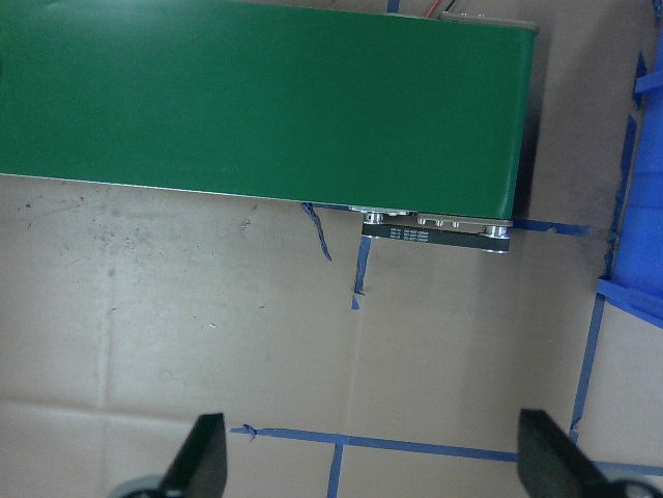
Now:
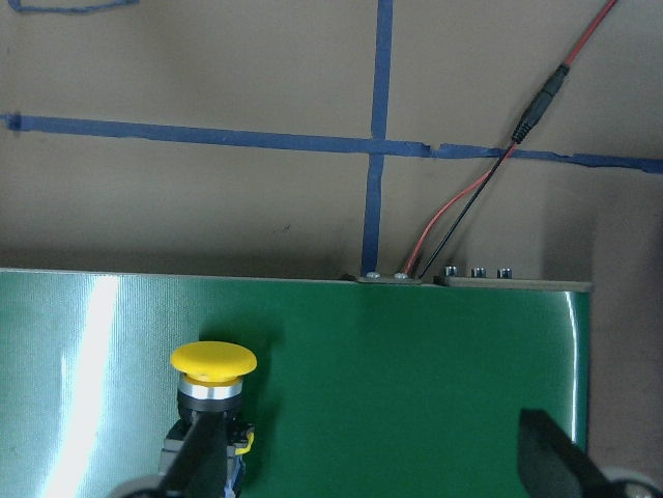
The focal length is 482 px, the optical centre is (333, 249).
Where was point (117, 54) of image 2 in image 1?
out of view
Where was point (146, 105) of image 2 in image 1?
out of view
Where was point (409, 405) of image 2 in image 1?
[410, 101]
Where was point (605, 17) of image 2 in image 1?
out of view
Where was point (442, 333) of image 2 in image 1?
[435, 55]
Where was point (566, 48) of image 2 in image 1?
out of view
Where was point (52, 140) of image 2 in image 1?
out of view
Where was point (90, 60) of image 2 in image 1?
out of view
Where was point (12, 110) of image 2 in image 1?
out of view
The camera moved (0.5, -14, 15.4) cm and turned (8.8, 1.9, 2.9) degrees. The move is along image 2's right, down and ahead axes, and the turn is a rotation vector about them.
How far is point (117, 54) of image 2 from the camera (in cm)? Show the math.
Same point in image 1: out of view, so can't triangulate
Depth by eye ~ 31.5 cm
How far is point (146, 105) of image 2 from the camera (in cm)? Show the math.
Same point in image 1: out of view, so can't triangulate
Depth by eye ~ 31.4 cm
